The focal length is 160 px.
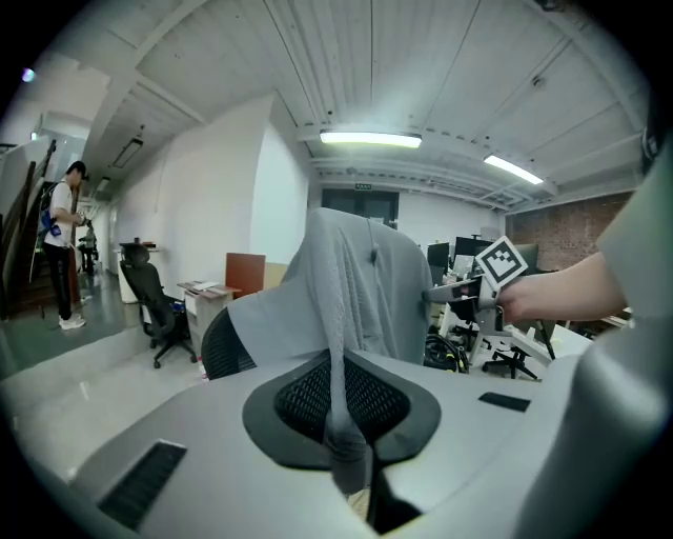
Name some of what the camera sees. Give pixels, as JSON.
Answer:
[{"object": "grey cloth", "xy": [340, 346]}]

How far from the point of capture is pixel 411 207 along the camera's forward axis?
11.371 ft

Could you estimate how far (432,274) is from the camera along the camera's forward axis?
1.747 m

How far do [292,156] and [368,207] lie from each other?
7.393ft

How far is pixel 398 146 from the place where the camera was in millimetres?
2132

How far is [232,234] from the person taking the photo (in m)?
1.356

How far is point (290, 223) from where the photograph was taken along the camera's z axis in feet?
7.103

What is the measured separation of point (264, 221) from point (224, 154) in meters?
0.932

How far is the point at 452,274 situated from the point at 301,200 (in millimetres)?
2361

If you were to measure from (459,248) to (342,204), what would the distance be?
2.959m

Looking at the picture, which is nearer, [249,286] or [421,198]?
[249,286]

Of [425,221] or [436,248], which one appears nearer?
[436,248]

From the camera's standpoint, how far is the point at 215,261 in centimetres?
141.8

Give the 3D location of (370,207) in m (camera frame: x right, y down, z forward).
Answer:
(0.866, -1.535, 3.671)

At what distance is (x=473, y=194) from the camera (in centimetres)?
285.9

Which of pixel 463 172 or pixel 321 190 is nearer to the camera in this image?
pixel 463 172

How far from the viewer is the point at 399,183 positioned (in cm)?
315.1

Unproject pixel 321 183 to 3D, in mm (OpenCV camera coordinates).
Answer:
(-337, -2124, 3576)
